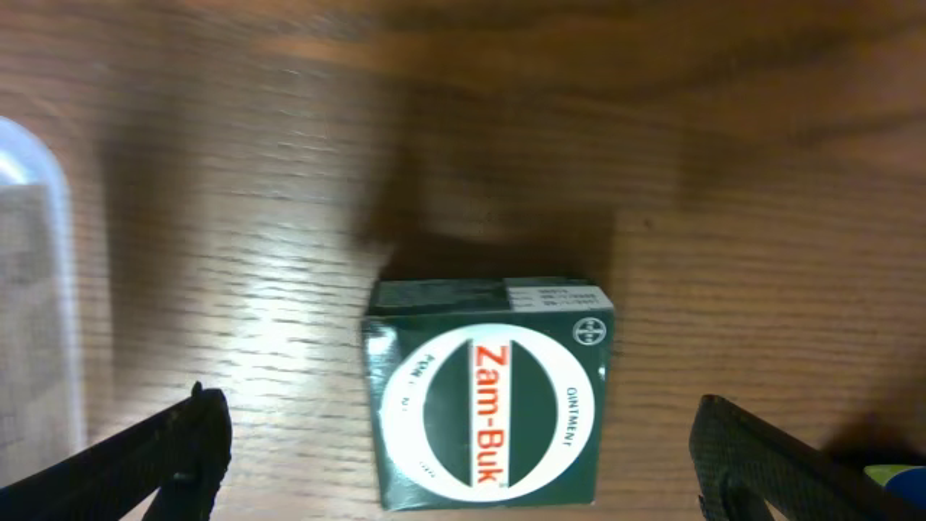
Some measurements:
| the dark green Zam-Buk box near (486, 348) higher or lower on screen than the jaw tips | higher |
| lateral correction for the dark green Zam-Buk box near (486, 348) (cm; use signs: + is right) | +0.7 |
